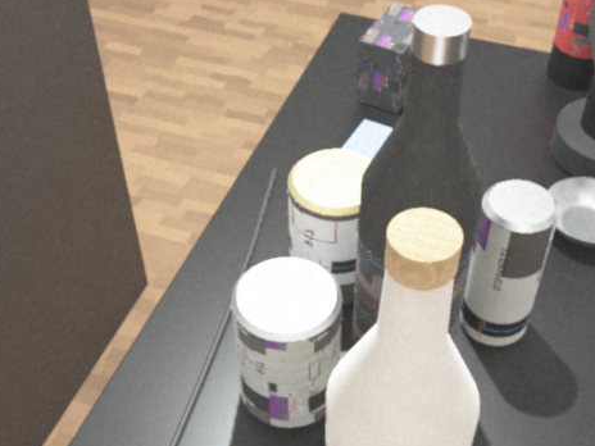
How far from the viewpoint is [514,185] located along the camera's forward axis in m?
0.613

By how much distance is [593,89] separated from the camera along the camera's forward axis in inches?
30.95

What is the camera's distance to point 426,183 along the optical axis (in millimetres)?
499

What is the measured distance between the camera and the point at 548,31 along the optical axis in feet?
7.042

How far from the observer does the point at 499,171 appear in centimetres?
82.7

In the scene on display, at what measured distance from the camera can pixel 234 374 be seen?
0.662 metres

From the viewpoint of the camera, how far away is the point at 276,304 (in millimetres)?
568

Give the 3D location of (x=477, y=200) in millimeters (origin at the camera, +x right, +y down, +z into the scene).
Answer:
(108, -13, 520)

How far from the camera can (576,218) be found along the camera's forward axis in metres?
0.774

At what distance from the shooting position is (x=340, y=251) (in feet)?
2.168

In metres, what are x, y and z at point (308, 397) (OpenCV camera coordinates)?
(0.008, 0.122, 0.600)
